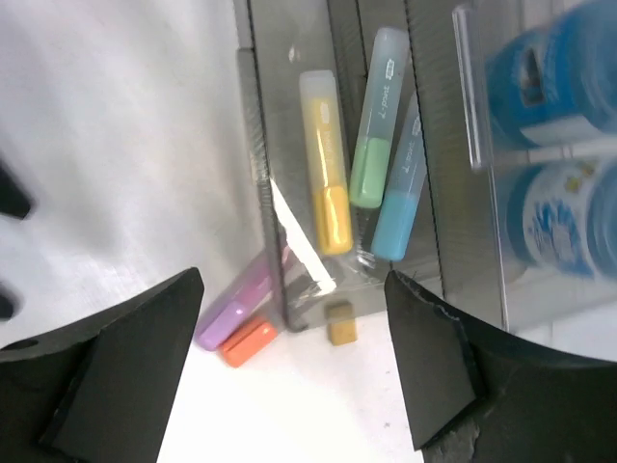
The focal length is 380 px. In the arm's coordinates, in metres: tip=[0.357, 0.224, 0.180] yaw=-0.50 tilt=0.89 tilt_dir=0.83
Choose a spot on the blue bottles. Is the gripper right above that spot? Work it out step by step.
Blue bottles: at (550, 68)
Spot straight below the gripper: (243, 251)
Gap right in the image: about 0.117 m
Gap up in the image: about 0.092 m
Image right, in the arm's axes = (cos(yaw), sin(yaw)) = (cos(-0.50), sin(-0.50)) = (0.878, -0.479)
Image up, in the arm's axes = (-sin(yaw), cos(yaw)) = (0.479, 0.878)
Move = gap right * image right + gap up * image up = 0.117 * (0.878, -0.479) + 0.092 * (0.479, 0.878) = (0.147, 0.025) m
Target = tip + move = (0.357, 0.224) + (0.147, 0.025) = (0.504, 0.249) m
Distance to move = sqrt(0.147^2 + 0.025^2) = 0.149 m
Lined up (within 0.02 m)? 0.149 >= 0.02, so no
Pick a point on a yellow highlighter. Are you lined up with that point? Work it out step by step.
Yellow highlighter: at (327, 164)
Spot straight below the gripper: (243, 251)
Gap right in the image: about 0.043 m
Gap up in the image: about 0.060 m
Image right, in the arm's axes = (cos(yaw), sin(yaw)) = (cos(-0.50), sin(-0.50)) = (0.878, -0.479)
Image up, in the arm's axes = (-sin(yaw), cos(yaw)) = (0.479, 0.878)
Move = gap right * image right + gap up * image up = 0.043 * (0.878, -0.479) + 0.060 * (0.479, 0.878) = (0.066, 0.032) m
Target = tip + move = (0.357, 0.224) + (0.066, 0.032) = (0.423, 0.256) m
Distance to move = sqrt(0.066^2 + 0.032^2) = 0.073 m
Lined up (within 0.02 m)? 0.073 >= 0.02, so no
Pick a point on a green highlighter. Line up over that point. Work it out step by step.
Green highlighter: at (372, 125)
Spot straight below the gripper: (243, 251)
Gap right in the image: about 0.074 m
Gap up in the image: about 0.086 m
Image right, in the arm's axes = (cos(yaw), sin(yaw)) = (cos(-0.50), sin(-0.50)) = (0.878, -0.479)
Image up, in the arm's axes = (-sin(yaw), cos(yaw)) = (0.479, 0.878)
Move = gap right * image right + gap up * image up = 0.074 * (0.878, -0.479) + 0.086 * (0.479, 0.878) = (0.106, 0.040) m
Target = tip + move = (0.357, 0.224) + (0.106, 0.040) = (0.463, 0.264) m
Distance to move = sqrt(0.106^2 + 0.040^2) = 0.113 m
Lined up to begin with (within 0.02 m)? 0.113 >= 0.02, so no
